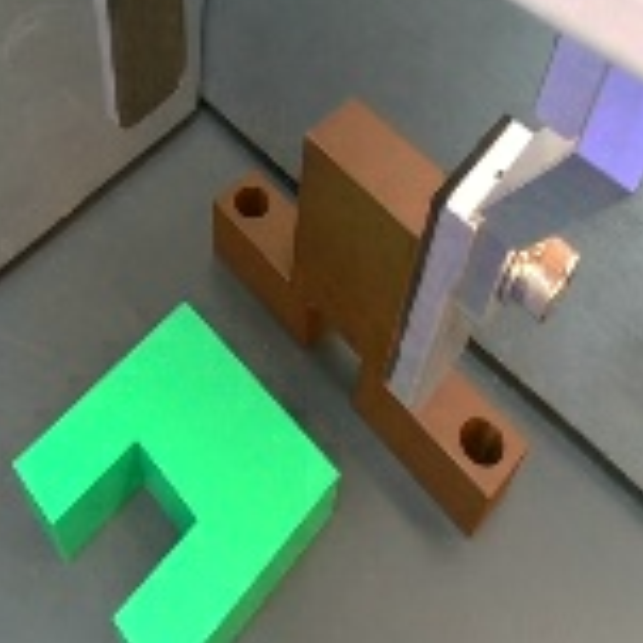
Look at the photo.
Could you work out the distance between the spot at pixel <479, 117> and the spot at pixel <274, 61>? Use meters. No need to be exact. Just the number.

0.13

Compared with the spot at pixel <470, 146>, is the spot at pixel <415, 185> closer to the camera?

Yes.

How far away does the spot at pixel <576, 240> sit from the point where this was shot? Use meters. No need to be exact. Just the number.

0.34

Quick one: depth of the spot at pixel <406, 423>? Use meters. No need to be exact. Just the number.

0.31

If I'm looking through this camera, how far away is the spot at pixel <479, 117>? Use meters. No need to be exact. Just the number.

0.36

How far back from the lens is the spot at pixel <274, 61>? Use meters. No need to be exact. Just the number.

0.41

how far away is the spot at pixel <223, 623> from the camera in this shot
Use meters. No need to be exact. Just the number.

0.25

